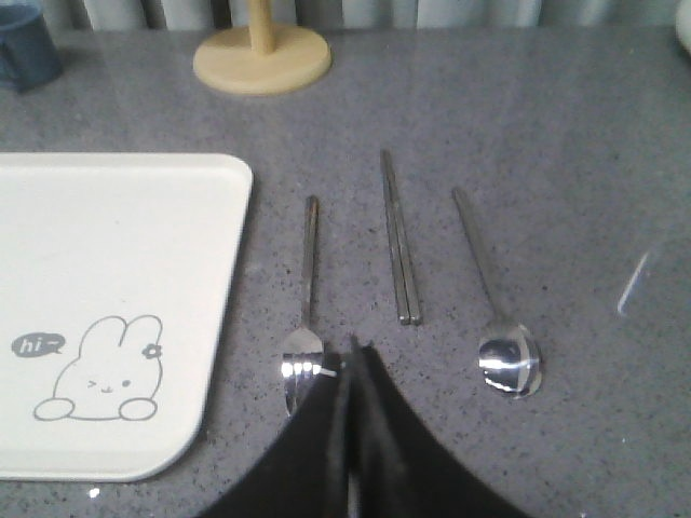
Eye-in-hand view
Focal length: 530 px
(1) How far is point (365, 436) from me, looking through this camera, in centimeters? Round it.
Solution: 8 centimeters.
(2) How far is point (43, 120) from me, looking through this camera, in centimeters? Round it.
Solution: 51 centimeters.
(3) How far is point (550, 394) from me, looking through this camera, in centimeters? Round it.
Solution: 30 centimeters.
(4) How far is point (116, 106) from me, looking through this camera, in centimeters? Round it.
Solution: 52 centimeters.
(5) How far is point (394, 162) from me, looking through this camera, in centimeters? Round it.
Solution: 45 centimeters.
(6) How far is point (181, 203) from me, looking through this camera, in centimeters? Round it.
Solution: 42 centimeters.
